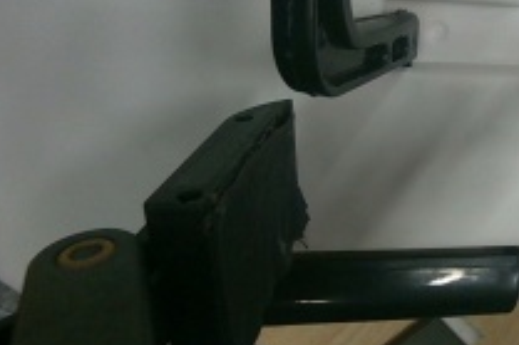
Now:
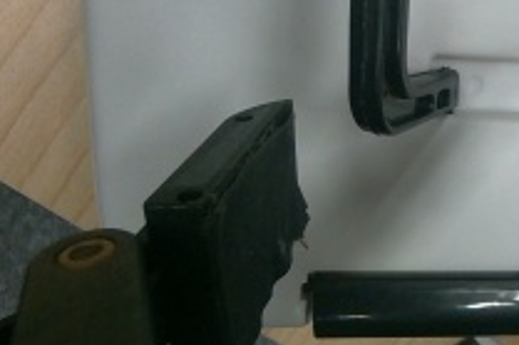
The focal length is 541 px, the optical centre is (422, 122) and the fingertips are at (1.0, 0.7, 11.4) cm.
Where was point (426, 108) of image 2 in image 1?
[379, 60]
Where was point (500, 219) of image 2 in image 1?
[468, 189]
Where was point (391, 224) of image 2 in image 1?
[343, 197]
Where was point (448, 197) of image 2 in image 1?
[408, 165]
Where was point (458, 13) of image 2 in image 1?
out of view
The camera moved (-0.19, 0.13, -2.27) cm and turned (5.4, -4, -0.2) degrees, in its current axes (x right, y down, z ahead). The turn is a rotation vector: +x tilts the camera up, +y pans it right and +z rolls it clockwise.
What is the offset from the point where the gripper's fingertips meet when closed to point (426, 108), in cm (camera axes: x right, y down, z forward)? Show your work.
In image 1: (379, 60)
Lens distortion: small
Without the rotation = (379, 60) rotated by (-5.4, 4, 0.2) degrees = (417, 111)
Disparity in x = 417 − 426 = -9 px, too small to triangulate
Estimated depth ≈ 12.0 cm
Right of the camera = (x − centre x) × depth ÷ focal length = (426 − 422) × 12.0 ÷ 541 = 0.1 cm
Down from the camera = (y − centre y) × depth ÷ focal length = (108 − 122) × 12.0 ÷ 541 = -0.3 cm
Offset = (right, down, depth) − fingertips = (0.1, -0.3, 12.0) − (1.0, 0.7, 11.4) = (-0.9, -1.0, 0.6) cm
Between the fingers? maybe
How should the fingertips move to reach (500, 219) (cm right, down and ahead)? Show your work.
In image 1: (468, 189)
Lens distortion: small
Without the rotation = (468, 189) rotated by (-5.4, 4, 0.2) degrees = (507, 243)
Disparity in y = 243 − 219 = 24 px
Pixels from centre = 243 − 122 = 121 px
Depth = (focal length × move down − pixels from centre × move ahead) ÷ disparity = (541 × 0.13 − 121 × (-2.27)) ÷ 24 = (70.33 − (-274.67)) ÷ 24 = 345 ÷ 24 = 14.4 cm
Right of the camera = (x − centre x) × depth ÷ focal length = (500 − 422) × 14.4 ÷ 541 = 2.1 cm
Down from the camera = (y − centre y) × depth ÷ focal length = (219 − 122) × 14.4 ÷ 541 = 2.6 cm
Offset = (right, down, depth) − fingertips = (2.1, 2.6, 14.4) − (1.0, 0.7, 11.4) = (1.1, 1.9, 3.0) cm
Between the fingers? no
